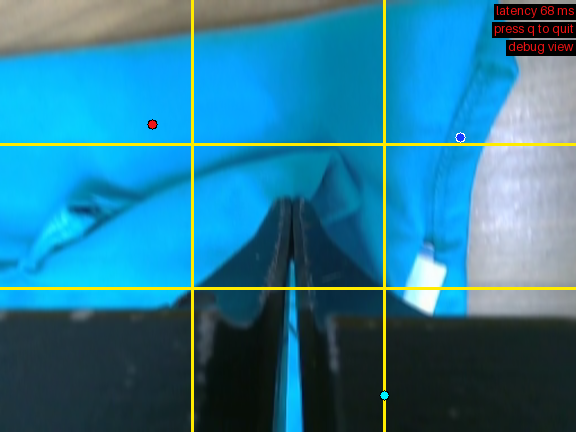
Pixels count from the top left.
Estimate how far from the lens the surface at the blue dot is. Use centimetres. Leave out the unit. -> 15.4
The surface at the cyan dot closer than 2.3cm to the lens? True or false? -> false
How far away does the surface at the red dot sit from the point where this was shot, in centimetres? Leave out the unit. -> 18.3
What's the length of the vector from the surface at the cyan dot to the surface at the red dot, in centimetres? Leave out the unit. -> 17.1
